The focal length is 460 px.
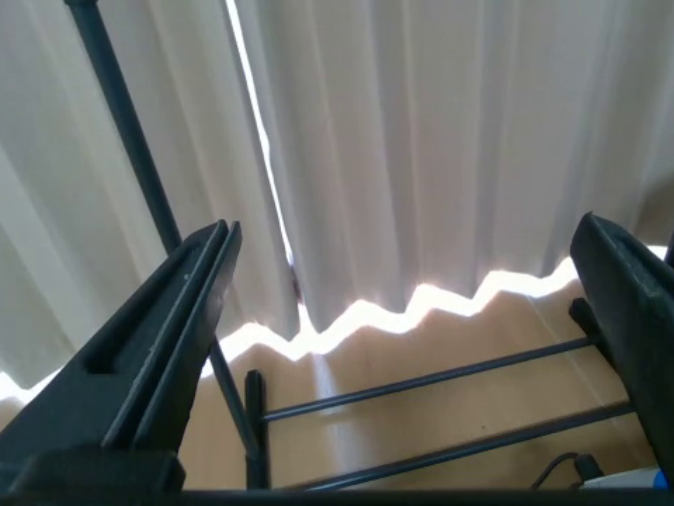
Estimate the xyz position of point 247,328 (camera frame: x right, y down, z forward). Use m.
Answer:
(-0.218, 0.184, 1.162)

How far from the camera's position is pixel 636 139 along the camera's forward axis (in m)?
0.955

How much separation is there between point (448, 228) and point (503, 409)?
1.310 ft

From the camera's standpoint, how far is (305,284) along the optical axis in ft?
3.425

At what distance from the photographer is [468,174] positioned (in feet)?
3.106

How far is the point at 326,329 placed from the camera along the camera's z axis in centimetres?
113.4

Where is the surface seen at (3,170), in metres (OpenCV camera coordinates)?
(-0.567, -0.140, 0.832)

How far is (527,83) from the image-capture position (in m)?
0.866

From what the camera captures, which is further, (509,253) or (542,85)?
(509,253)

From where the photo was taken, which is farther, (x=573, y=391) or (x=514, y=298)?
(x=514, y=298)

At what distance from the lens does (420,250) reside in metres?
1.078

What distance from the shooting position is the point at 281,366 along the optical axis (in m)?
1.097

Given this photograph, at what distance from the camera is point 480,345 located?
104.9cm

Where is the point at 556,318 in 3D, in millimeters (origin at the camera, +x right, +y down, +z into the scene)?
(524, 156, 1072)

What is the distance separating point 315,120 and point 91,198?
446mm

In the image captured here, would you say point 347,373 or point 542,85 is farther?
point 347,373

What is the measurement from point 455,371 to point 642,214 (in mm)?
606

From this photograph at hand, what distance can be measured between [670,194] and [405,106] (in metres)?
0.710

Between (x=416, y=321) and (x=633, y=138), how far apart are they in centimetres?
63.5

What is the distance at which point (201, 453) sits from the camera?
961 millimetres

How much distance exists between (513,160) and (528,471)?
1.997 feet
